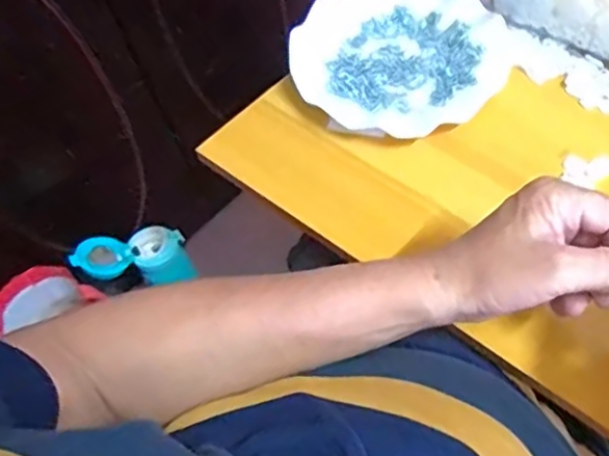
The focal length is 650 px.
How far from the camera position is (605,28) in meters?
0.525

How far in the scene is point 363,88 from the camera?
22.18 inches

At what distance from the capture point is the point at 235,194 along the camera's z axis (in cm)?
116.4

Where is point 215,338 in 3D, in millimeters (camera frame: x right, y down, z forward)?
(-48, 63, 377)

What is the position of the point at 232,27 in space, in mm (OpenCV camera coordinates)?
(-95, -284, 1004)

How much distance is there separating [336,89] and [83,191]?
0.459m

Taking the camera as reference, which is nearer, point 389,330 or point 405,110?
point 389,330

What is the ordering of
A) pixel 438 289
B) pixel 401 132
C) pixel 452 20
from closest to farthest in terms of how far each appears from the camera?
pixel 438 289 < pixel 401 132 < pixel 452 20

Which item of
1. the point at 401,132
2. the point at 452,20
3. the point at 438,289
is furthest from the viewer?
the point at 452,20

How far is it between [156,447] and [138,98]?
0.825 metres

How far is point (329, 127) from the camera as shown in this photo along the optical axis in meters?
0.557

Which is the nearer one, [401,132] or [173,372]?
[173,372]

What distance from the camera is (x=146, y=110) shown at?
1035mm

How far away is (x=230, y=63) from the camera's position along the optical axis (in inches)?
40.96

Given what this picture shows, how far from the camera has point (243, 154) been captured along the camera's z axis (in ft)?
1.819

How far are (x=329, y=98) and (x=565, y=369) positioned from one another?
0.293 m

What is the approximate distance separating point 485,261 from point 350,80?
273 mm

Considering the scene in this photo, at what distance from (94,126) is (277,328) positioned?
57.2 centimetres

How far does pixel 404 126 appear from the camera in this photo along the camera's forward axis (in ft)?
1.778

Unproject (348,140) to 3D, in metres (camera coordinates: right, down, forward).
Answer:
(0.039, -0.071, 0.549)

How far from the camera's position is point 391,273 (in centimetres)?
37.2

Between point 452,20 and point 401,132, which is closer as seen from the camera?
point 401,132

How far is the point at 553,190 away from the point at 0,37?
2.034 feet
